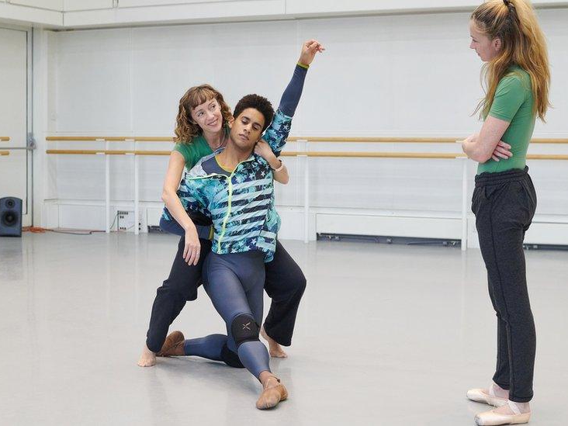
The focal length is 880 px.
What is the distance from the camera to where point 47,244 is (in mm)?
7961

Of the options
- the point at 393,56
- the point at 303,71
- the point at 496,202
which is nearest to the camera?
the point at 496,202

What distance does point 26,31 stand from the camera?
9.33 meters

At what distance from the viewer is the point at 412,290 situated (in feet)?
18.2

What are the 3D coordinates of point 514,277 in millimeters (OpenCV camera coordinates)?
(724, 203, 2790)

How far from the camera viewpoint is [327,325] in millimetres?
4453

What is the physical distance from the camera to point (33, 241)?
27.0ft

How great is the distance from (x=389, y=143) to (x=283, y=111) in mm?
5052

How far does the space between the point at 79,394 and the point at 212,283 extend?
2.13ft

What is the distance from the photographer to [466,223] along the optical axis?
26.1ft

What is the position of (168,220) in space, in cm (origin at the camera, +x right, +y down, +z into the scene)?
(-46, 3, 351)

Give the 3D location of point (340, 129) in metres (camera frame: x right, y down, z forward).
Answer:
(0.54, -0.81, 8.47)

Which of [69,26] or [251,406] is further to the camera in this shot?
[69,26]

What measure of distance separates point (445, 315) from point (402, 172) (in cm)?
367

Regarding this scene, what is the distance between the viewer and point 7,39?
908cm

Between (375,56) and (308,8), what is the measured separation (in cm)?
77

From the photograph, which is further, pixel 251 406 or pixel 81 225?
pixel 81 225

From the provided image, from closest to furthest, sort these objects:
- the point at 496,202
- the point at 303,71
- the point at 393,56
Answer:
the point at 496,202
the point at 303,71
the point at 393,56

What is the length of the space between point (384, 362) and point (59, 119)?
269 inches

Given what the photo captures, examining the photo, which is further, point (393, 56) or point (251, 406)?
point (393, 56)

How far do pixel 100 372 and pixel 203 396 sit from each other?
1.77 ft

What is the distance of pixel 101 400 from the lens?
309 cm

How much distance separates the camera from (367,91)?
834 centimetres
